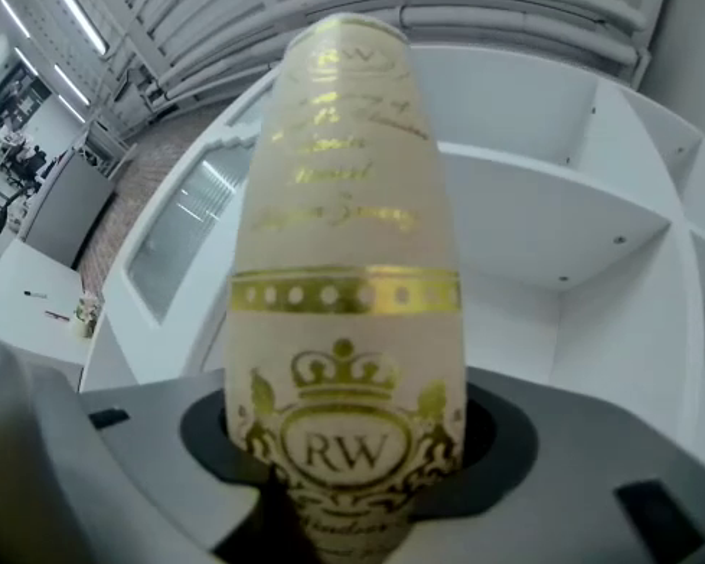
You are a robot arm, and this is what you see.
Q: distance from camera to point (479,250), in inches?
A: Around 11.7 in.
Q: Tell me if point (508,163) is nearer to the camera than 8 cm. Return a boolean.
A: False
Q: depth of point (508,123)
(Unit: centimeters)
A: I'd say 32.0 cm.
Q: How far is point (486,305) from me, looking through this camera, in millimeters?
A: Around 341 mm.
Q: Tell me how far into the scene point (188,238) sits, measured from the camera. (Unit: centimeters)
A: 21.5 cm or so.
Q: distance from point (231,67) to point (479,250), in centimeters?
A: approx 184.2 cm
